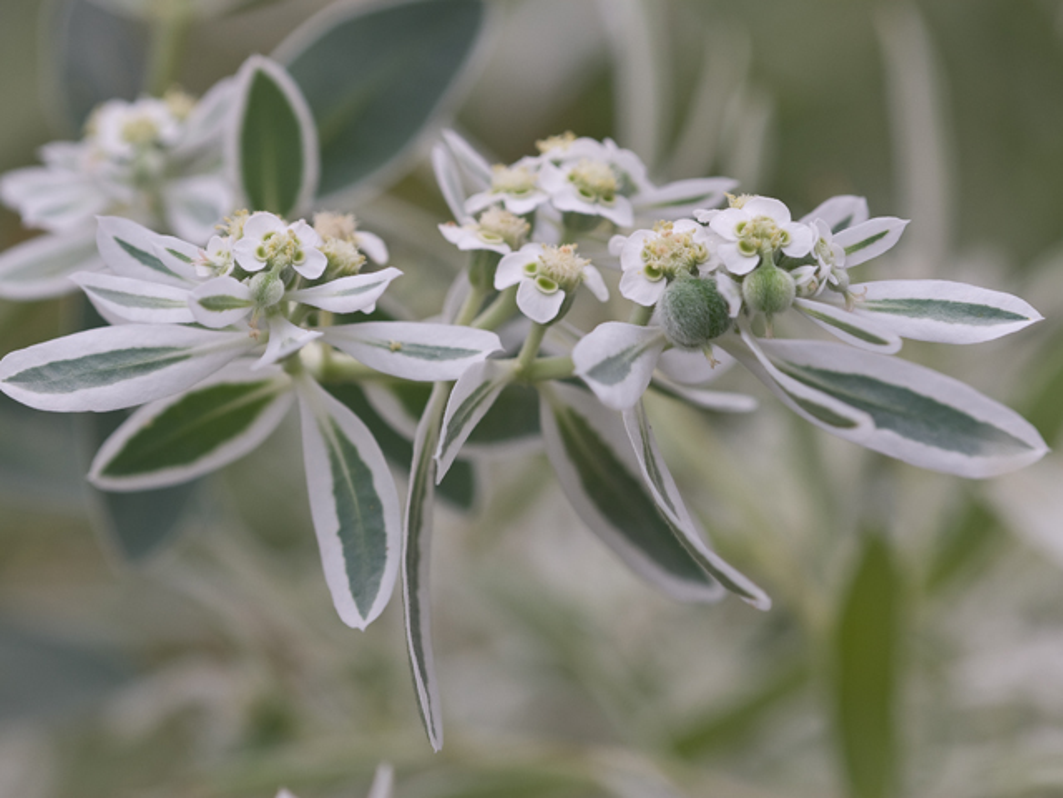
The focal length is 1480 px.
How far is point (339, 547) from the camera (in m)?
0.136
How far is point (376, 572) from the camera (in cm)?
13.3
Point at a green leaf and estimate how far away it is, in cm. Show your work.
Position in the image: (617, 492)
Edges: (548, 394), (691, 600)
Size in pixels = sqrt((691 - 548)^2 + (600 - 394)^2) = 251 px
Real size: about 2.5 cm
Depth = focal length * real size / size in pixels = 1480 * 2.5 / 251 = 14.7 cm
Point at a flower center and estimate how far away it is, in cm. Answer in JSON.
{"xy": [671, 253], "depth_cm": 12.5}
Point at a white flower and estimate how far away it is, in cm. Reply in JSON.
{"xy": [547, 278], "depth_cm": 12.8}
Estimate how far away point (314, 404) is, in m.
0.141
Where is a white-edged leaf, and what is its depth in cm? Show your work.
Position in the image: (422, 566)
Edges: (429, 742), (432, 386)
Size in pixels = sqrt((432 - 429)^2 + (742 - 386)^2) = 356 px
Real size: about 3.2 cm
Depth = focal length * real size / size in pixels = 1480 * 3.2 / 356 = 13.3 cm
